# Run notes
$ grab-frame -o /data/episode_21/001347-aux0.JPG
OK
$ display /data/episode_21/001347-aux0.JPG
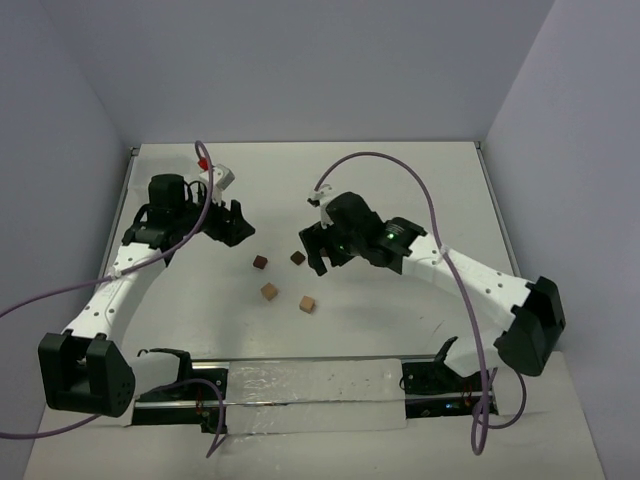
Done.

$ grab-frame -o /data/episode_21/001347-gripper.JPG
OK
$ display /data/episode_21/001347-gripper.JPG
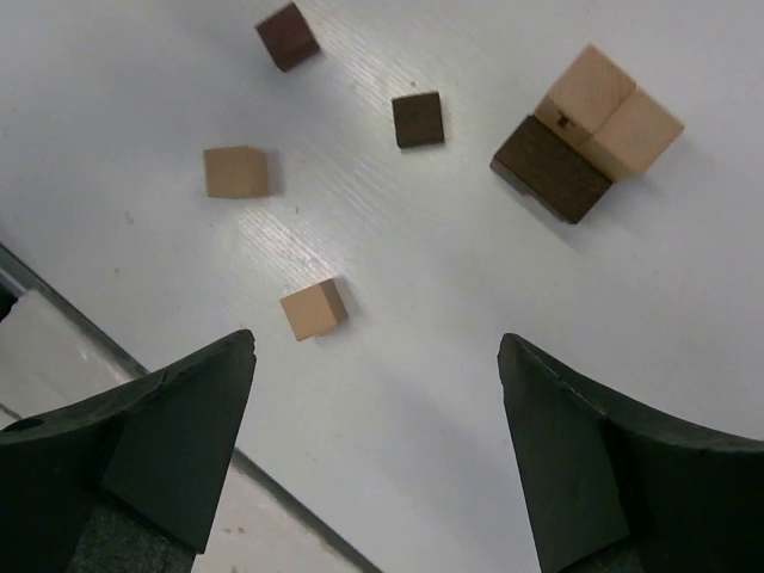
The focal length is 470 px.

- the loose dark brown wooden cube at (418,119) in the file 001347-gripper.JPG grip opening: 3.0 cm
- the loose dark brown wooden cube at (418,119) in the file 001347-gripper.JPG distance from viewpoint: 29.0 cm
